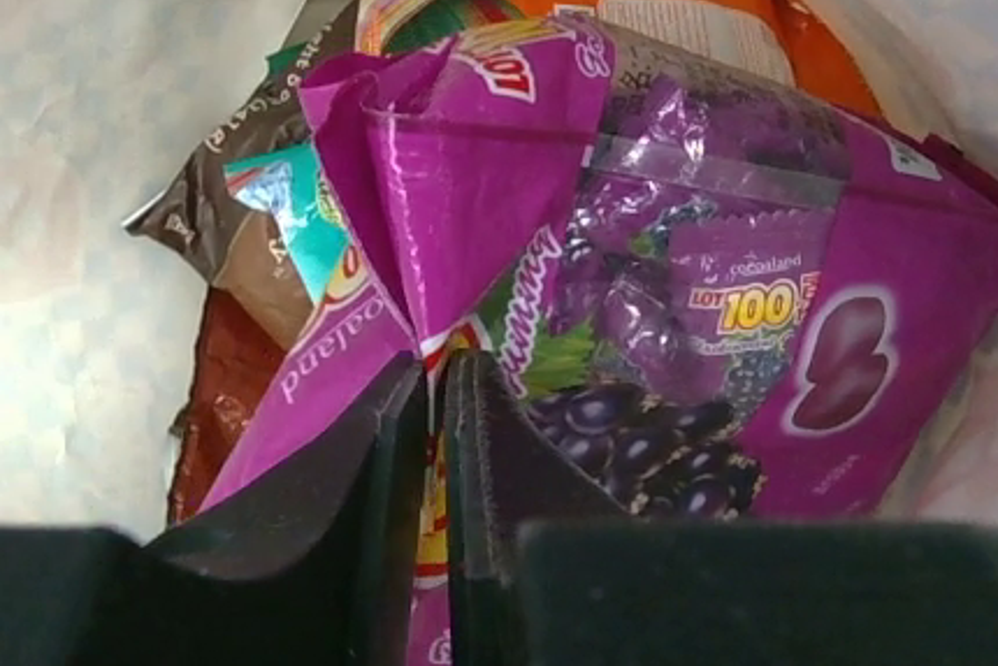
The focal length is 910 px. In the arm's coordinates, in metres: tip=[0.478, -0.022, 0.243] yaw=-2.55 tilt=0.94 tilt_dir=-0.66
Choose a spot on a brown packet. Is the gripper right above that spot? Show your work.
Brown packet: pixel (237, 360)
Spot straight below the gripper: (438, 371)
Error right in the picture ≈ -0.143 m
Error up in the picture ≈ -0.017 m
Picture right, in the arm's axes = (cos(yaw), sin(yaw)) = (cos(-2.55), sin(-2.55)) = (-0.830, -0.558)
Picture up, in the arm's axes = (-sin(yaw), cos(yaw)) = (0.558, -0.830)
Move = error right × picture right + error up × picture up = -0.143 × (-0.830, -0.558) + (-0.017) × (0.558, -0.830) = (0.109, 0.094) m
New position = tip + move = (0.478, -0.022) + (0.109, 0.094) = (0.587, 0.072) m
Distance to move = √(0.109² + 0.094²) = 0.144 m
Lined up (within 0.02 m)? 0.144 ≥ 0.02, so no
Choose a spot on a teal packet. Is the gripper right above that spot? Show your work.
Teal packet: pixel (279, 182)
Spot straight below the gripper: (438, 371)
Error right in the picture ≈ -0.110 m
Error up in the picture ≈ 0.044 m
Picture right, in the arm's axes = (cos(yaw), sin(yaw)) = (cos(-2.55), sin(-2.55)) = (-0.830, -0.558)
Picture up, in the arm's axes = (-sin(yaw), cos(yaw)) = (0.558, -0.830)
Move = error right × picture right + error up × picture up = -0.110 × (-0.830, -0.558) + 0.044 × (0.558, -0.830) = (0.116, 0.025) m
New position = tip + move = (0.478, -0.022) + (0.116, 0.025) = (0.594, 0.003) m
Distance to move = √(0.116² + 0.025²) = 0.119 m
Lined up (within 0.02 m)? 0.119 ≥ 0.02, so no
